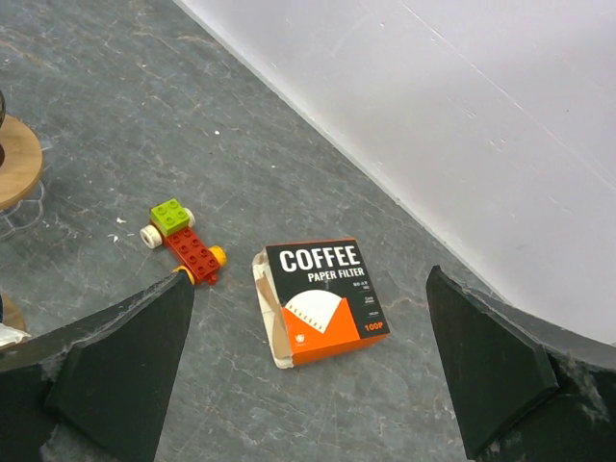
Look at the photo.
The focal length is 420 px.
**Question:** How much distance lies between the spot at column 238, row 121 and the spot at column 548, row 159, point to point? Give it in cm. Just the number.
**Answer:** 44.6

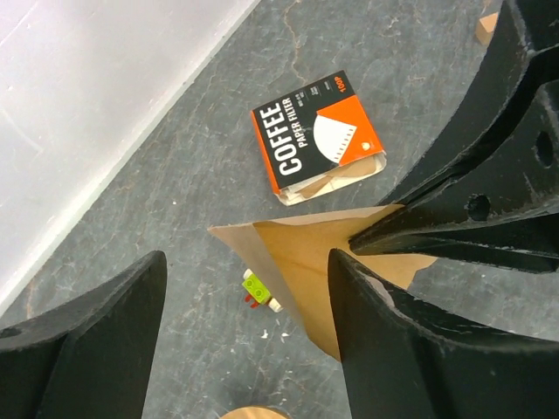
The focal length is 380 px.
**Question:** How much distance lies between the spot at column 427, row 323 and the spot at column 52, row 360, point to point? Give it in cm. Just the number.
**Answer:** 7.2

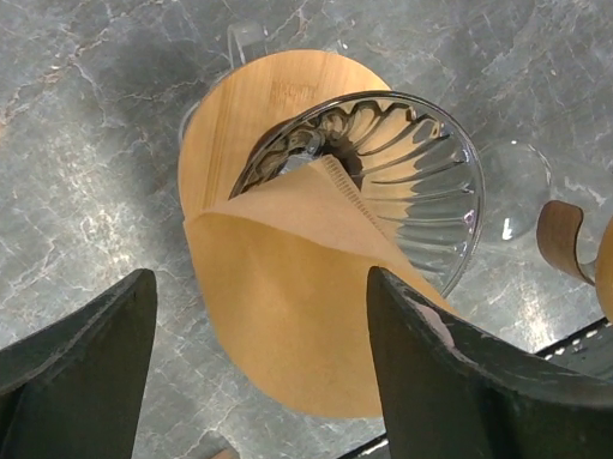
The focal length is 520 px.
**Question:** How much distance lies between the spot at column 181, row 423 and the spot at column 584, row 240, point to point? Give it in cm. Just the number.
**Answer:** 29.0

